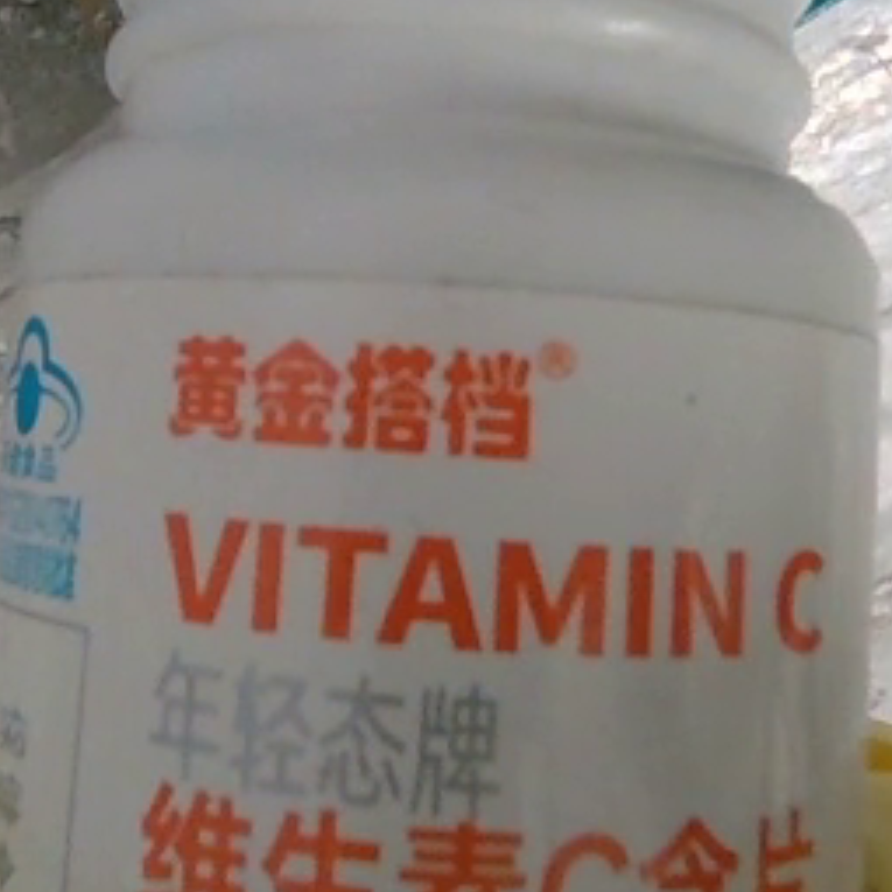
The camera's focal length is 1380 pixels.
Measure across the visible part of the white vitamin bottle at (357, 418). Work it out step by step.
Physical span ≈ 4.1 cm
Edges: (6, 413), (877, 426)
Span in the image = √((877 - 6)² + (426 - 413)²) = 871 px
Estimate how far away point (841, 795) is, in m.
0.063
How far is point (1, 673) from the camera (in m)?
0.063
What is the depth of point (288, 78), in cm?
6.1
